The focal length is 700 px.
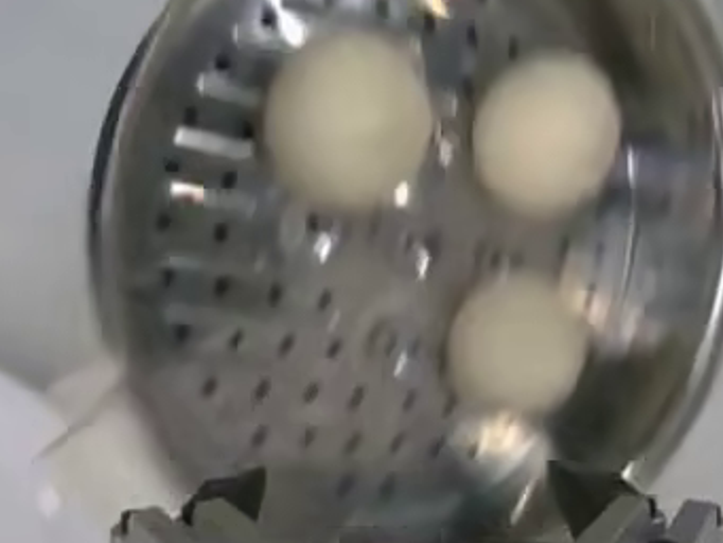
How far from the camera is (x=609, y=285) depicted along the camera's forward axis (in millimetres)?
387

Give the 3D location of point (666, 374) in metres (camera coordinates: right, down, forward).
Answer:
(0.156, 0.052, 0.349)

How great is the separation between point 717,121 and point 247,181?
22.0 centimetres

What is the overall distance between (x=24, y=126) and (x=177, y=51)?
16.8 cm

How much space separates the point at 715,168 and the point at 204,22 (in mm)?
247

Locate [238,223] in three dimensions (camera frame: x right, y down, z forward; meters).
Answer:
(-0.054, -0.021, 0.314)

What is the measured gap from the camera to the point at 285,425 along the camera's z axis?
33.5 centimetres

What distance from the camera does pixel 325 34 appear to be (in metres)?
0.308

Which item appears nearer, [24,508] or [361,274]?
[361,274]

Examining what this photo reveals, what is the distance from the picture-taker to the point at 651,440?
0.332m

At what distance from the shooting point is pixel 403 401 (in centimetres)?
35.6

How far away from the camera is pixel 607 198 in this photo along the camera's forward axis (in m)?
0.389

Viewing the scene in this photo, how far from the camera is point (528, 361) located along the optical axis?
1.116 feet

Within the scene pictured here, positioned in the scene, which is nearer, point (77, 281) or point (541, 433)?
point (541, 433)

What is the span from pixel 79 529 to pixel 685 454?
475 mm

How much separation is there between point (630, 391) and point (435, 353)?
0.104 meters

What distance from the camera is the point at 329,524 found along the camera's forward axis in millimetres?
341

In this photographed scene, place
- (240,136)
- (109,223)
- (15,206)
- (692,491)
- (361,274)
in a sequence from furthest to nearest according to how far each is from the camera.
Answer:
(692,491)
(15,206)
(361,274)
(240,136)
(109,223)

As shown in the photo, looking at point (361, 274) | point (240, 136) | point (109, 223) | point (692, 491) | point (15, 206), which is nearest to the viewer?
point (109, 223)

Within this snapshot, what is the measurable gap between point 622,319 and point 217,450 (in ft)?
0.737

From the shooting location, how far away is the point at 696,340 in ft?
1.135

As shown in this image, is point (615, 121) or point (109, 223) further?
point (615, 121)

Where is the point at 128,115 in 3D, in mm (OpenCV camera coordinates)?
(-86, -57, 265)
